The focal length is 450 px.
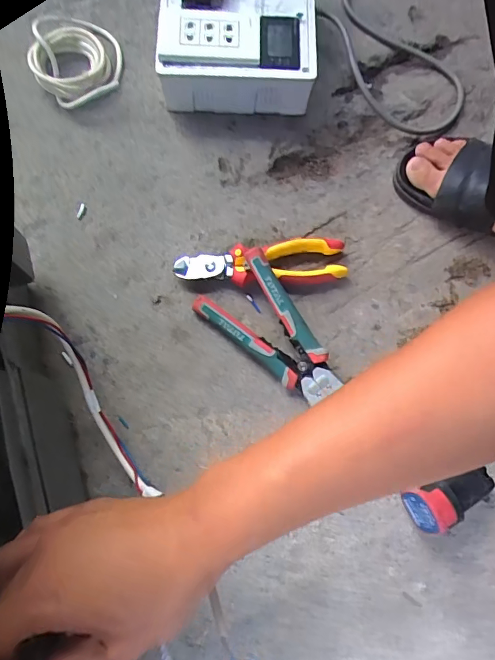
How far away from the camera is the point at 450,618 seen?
480 millimetres

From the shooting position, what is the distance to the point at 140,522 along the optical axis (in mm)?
268

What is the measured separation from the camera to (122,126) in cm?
61.3

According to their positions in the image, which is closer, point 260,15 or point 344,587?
point 344,587

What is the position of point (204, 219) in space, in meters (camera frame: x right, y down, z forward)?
(-0.055, -0.140, 0.578)

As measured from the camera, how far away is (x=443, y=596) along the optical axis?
484mm

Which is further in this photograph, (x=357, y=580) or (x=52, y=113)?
(x=52, y=113)

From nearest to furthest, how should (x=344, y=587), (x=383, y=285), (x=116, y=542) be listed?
(x=116, y=542) < (x=344, y=587) < (x=383, y=285)

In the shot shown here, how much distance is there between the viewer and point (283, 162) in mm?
614

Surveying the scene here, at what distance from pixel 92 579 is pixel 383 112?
2.099 ft

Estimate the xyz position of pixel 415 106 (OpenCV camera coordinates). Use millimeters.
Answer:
(234, -311, 634)

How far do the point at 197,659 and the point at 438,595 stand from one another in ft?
0.862

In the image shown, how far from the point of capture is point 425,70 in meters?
0.649

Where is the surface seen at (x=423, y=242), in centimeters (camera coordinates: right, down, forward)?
(22.4, -11.2, 57.8)

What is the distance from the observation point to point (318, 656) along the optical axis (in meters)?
0.468

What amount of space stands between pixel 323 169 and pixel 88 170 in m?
0.313

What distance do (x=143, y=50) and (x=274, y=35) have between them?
0.199m

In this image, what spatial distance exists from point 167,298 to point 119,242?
95mm

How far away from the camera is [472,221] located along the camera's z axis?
0.561 metres

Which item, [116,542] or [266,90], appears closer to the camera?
[116,542]

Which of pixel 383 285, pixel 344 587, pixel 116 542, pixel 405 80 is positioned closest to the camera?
pixel 116 542

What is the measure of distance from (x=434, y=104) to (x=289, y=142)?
0.700 feet

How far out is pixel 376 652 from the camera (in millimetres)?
470
